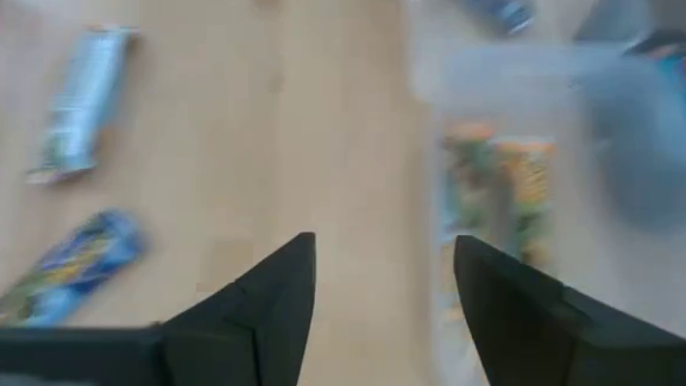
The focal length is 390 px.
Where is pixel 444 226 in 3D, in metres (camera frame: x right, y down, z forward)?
(0.064, 0.021, 0.243)

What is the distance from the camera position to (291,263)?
0.084 meters

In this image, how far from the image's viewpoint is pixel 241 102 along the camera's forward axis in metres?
0.292

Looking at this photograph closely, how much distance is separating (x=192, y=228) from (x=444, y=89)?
0.708 ft

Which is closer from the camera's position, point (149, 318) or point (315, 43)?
point (149, 318)

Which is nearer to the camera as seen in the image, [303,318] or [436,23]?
[303,318]

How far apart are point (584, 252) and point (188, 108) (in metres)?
0.305

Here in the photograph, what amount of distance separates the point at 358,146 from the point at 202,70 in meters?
0.137

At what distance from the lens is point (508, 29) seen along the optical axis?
12.32 inches

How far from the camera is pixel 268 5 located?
0.326 meters

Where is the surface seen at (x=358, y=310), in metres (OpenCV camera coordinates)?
(0.010, 0.075, 0.244)

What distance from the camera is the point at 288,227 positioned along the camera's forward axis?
26.0 cm

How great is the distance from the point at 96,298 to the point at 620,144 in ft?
1.159

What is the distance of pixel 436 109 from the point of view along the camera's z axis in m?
0.299

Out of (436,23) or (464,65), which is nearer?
(464,65)

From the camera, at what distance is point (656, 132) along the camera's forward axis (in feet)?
0.733

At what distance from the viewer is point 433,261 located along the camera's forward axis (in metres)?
0.257

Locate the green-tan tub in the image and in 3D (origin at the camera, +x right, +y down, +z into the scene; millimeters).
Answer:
(472,193), at (83, 0, 245)
